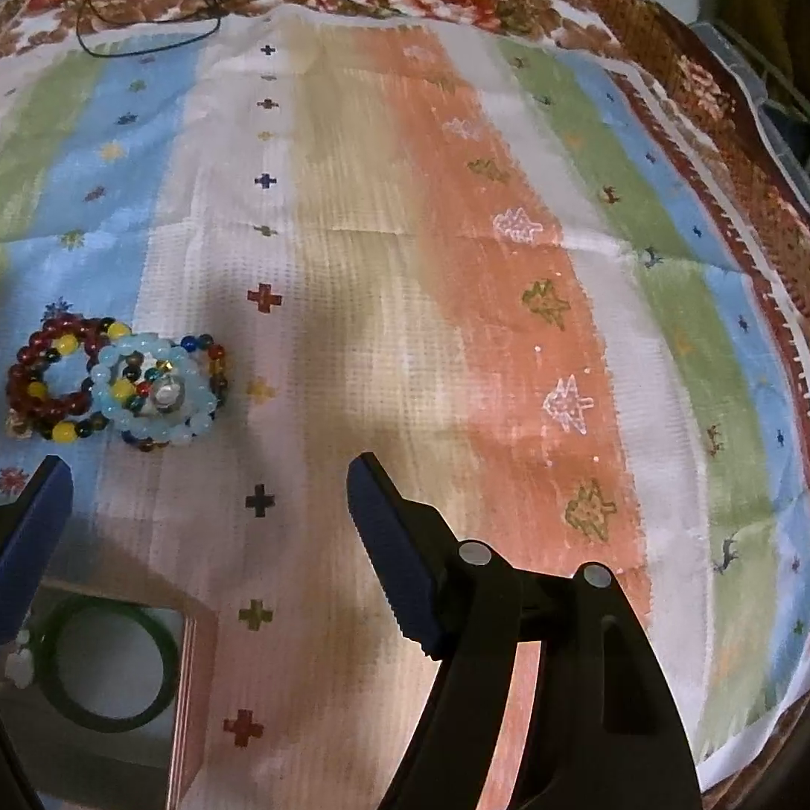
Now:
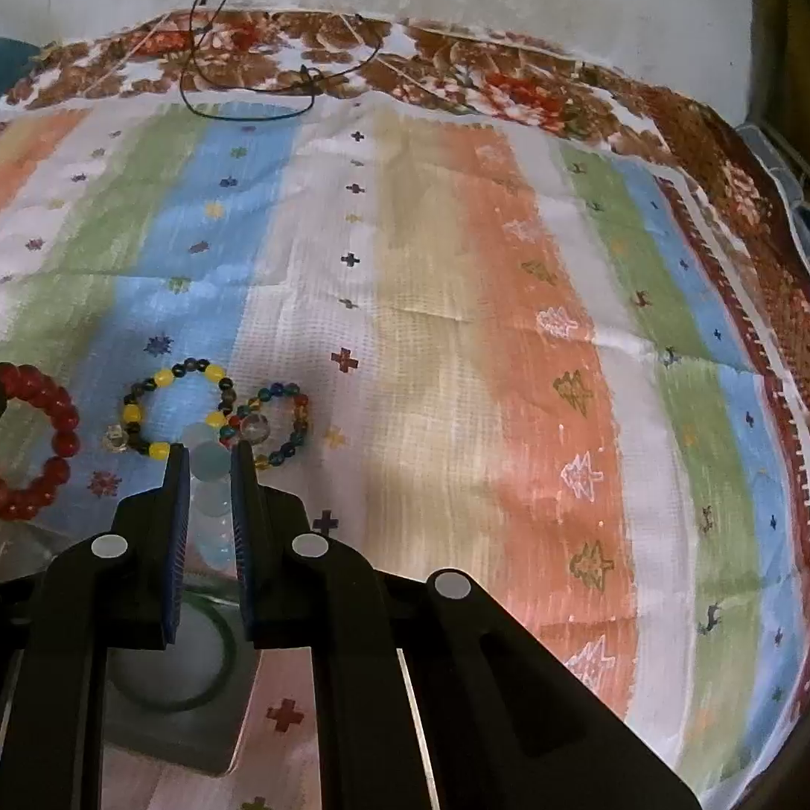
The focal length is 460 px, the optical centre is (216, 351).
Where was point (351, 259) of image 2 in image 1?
[265, 180]
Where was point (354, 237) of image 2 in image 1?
[267, 155]
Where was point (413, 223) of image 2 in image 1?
[336, 132]
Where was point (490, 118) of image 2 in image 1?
[418, 19]
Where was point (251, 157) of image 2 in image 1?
[151, 89]
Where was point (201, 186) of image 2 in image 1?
[97, 128]
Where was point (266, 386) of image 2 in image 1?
[176, 341]
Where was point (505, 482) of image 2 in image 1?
[476, 421]
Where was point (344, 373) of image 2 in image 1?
[265, 313]
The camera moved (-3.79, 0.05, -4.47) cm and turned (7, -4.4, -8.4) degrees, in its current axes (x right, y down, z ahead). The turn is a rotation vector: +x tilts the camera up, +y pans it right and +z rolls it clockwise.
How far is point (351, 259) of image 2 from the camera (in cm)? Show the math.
Match in image 1: (265, 180)
Lens distortion: too large to triangulate
Depth ≈ 37.6 cm
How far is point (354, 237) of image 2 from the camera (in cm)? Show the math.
Match in image 1: (267, 155)
Lens distortion: too large to triangulate
Depth ≈ 39.3 cm
